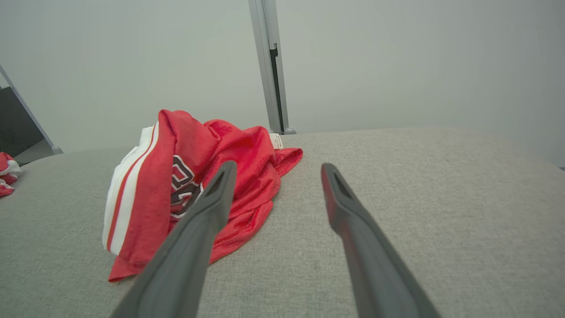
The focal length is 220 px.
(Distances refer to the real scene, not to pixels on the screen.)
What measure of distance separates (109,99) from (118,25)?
25.3cm

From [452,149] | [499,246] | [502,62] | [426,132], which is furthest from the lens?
[502,62]

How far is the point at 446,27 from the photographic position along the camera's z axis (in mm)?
499

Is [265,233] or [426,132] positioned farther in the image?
[426,132]

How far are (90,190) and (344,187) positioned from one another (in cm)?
39.0

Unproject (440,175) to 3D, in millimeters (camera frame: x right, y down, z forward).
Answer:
(193, 21, 256)

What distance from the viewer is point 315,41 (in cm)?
55.7

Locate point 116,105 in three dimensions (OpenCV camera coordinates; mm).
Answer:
(-570, -179, 732)

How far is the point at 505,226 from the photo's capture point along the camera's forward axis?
188 millimetres

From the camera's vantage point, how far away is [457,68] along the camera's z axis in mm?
540

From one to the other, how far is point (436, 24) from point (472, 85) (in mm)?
193

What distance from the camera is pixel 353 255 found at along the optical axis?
6.8cm

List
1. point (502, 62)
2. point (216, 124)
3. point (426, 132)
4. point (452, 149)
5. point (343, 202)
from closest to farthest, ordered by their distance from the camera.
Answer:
point (343, 202) < point (216, 124) < point (452, 149) < point (426, 132) < point (502, 62)

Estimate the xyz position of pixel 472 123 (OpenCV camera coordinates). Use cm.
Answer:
(55.6, -9.9, 60.7)

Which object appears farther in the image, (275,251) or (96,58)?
(96,58)

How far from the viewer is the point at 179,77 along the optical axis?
0.649 meters

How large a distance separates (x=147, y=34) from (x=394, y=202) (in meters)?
0.733

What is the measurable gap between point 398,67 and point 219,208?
64.0cm

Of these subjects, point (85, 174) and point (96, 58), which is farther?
point (96, 58)

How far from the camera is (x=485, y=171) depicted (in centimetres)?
25.3

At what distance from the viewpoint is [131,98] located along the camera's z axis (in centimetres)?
70.9

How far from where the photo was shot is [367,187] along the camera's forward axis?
251mm

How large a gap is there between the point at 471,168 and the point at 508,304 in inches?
6.78
